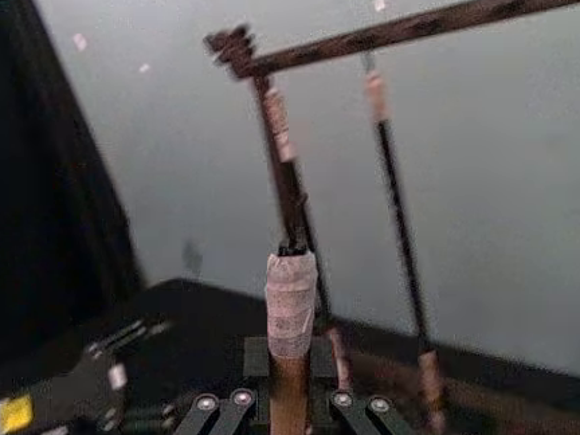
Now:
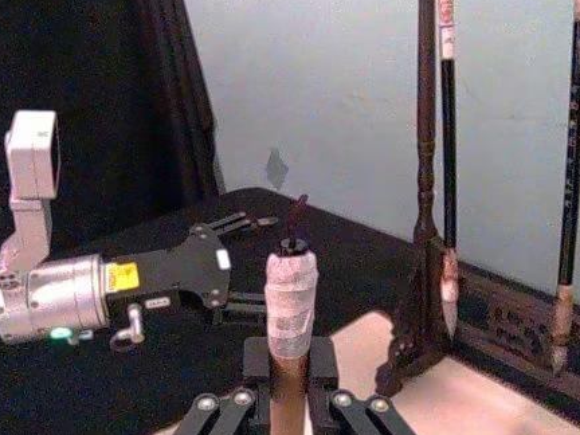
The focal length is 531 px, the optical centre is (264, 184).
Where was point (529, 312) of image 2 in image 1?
[408, 383]
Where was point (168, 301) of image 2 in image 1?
[65, 430]
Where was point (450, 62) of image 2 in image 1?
[288, 164]
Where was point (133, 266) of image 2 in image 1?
[26, 400]
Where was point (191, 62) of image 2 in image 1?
[95, 165]
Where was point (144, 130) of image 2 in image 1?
[56, 239]
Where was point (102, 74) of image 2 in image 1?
[5, 190]
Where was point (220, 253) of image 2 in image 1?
[113, 371]
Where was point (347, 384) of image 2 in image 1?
out of view
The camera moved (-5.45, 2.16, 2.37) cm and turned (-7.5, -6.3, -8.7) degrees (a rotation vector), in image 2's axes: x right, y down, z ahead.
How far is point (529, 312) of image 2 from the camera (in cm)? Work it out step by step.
Match in image 1: (408, 383)
Lens distortion: small
With the camera's turn undone = (408, 383) rotated by (7.5, 6.3, 8.7) degrees = (438, 336)
Parallax in x = 438 - 529 = -91 px
Pixels from centre = 438 - 264 = 174 px
Depth = (focal length * move right - pixels from centre * move ahead) / parallax = (531 * (-5.45) - 174 * 2.37) / (-91) = (-2893.95 - 412.38) / (-91) = -3306.33 / (-91) = 36.3 cm
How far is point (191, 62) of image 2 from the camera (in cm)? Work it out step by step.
Match in image 1: (95, 165)
Lens distortion: small
With the camera's turn undone = (95, 165) rotated by (7.5, 6.3, 8.7) degrees = (165, 76)
Parallax in x = 165 - 191 = -26 px
Pixels from centre = 165 - 264 = -99 px
Depth = (focal length * move right - pixels from centre * move ahead) / parallax = (531 * (-5.45) - (-99) * 2.37) / (-26) = (-2893.95 - (-234.63)) / (-26) = -2659.32 / (-26) = 102.3 cm
